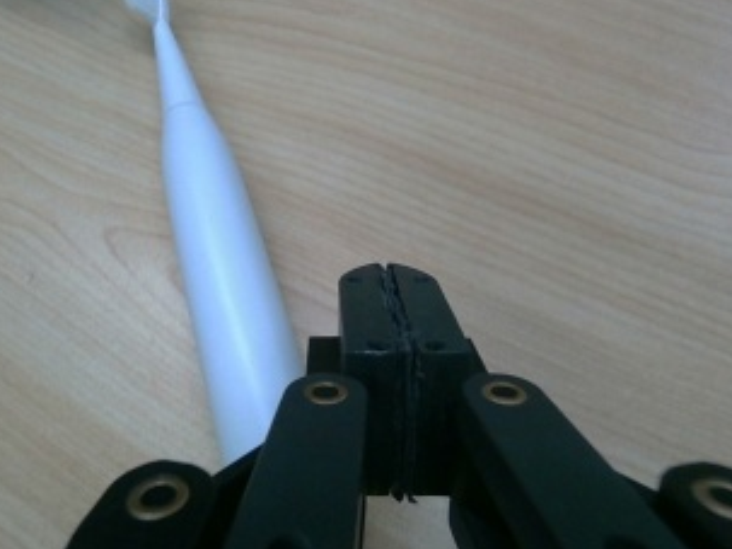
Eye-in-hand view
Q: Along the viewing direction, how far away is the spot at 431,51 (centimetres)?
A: 21.2 centimetres
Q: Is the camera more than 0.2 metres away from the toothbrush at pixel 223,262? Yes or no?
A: No
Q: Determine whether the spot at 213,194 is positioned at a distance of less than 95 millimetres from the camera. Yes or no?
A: No
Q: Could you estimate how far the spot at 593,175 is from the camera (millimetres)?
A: 182 millimetres
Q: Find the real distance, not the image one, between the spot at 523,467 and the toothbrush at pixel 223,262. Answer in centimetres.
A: 10.3 centimetres
